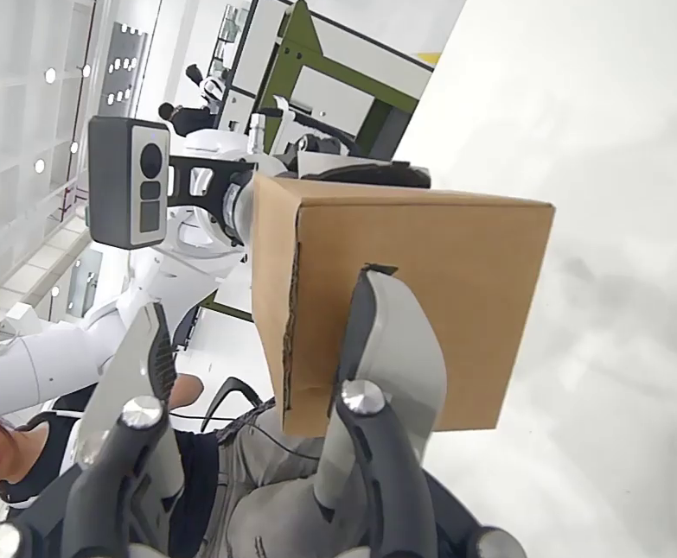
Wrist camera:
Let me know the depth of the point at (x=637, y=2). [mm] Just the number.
296
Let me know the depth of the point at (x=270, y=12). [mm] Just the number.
1484
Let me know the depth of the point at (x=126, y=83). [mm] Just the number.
5660
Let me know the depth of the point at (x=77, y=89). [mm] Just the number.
5492
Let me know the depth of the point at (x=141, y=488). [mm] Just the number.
69
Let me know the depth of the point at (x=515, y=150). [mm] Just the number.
375
